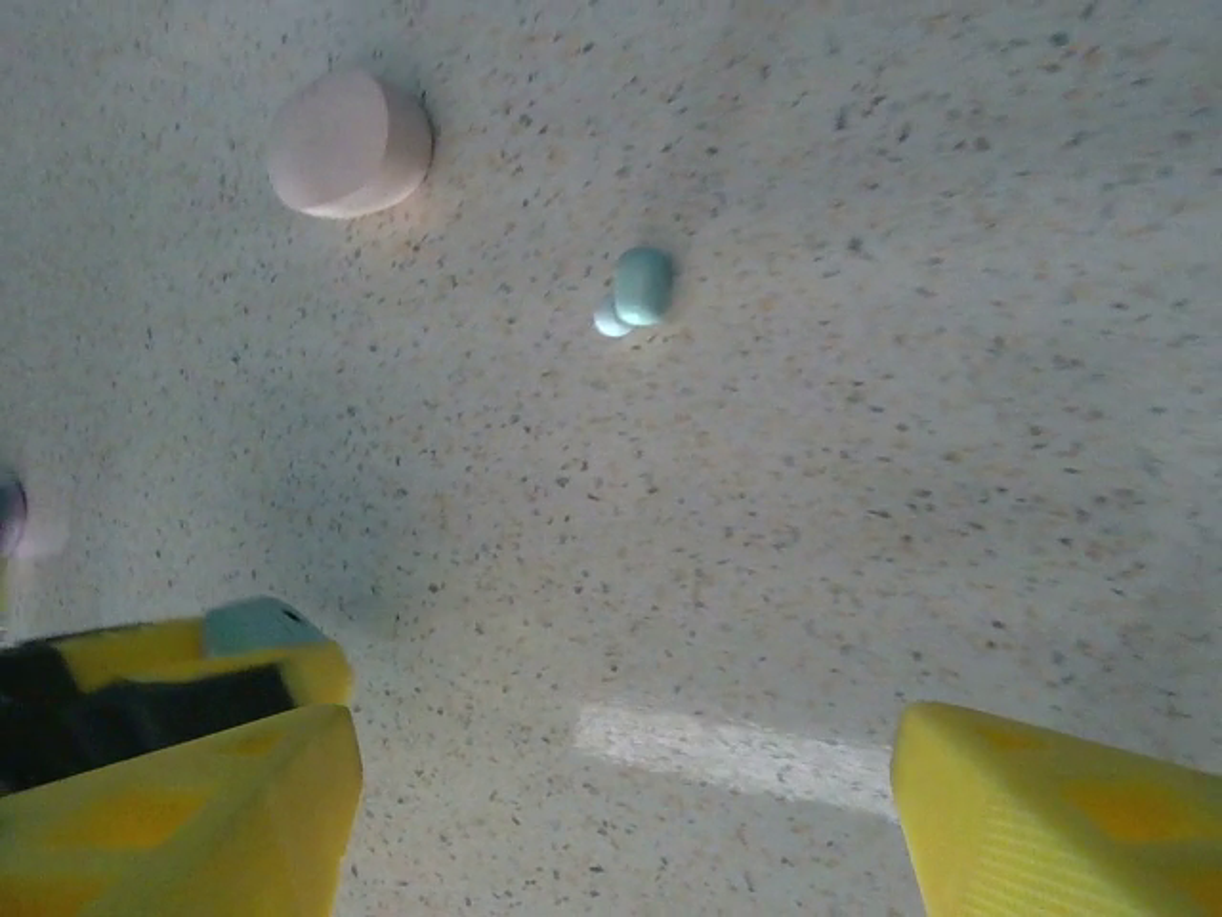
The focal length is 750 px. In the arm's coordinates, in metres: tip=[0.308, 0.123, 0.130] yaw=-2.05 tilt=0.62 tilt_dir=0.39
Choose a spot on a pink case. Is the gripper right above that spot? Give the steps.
Pink case: at (348, 144)
Going straight down, the gripper lands at: (841, 566)
Offset right in the image ≈ -0.148 m
Offset up in the image ≈ 0.128 m
Image right, in the arm's axes = (cos(yaw), sin(yaw)) = (cos(-2.05), sin(-2.05)) = (-0.461, -0.887)
Image up, in the arm's axes = (-sin(yaw), cos(yaw)) = (0.887, -0.461)
Move = offset right × image right + offset up × image up = -0.148 × (-0.461, -0.887) + 0.128 × (0.887, -0.461) = (0.182, 0.072) m
Goal = tip + move = (0.308, 0.123) + (0.182, 0.072) = (0.490, 0.195) m
Distance to move = √(0.182² + 0.072²) = 0.196 m
Lined up (within 0.02 m)? 0.196 ≥ 0.02, so no
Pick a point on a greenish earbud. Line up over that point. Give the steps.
Greenish earbud: at (636, 287)
Going straight down, the gripper lands at: (841, 566)
Offset right in the image ≈ -0.053 m
Offset up in the image ≈ 0.076 m
Image right, in the arm's axes = (cos(yaw), sin(yaw)) = (cos(-2.05), sin(-2.05)) = (-0.461, -0.887)
Image up, in the arm's axes = (-sin(yaw), cos(yaw)) = (0.887, -0.461)
Move = offset right × image right + offset up × image up = -0.053 × (-0.461, -0.887) + 0.076 × (0.887, -0.461) = (0.092, 0.012) m
Goal = tip + move = (0.308, 0.123) + (0.092, 0.012) = (0.400, 0.135) m
Distance to move = √(0.092² + 0.012²) = 0.093 m
Lined up already (within 0.02 m)? 0.093 ≥ 0.02, so no
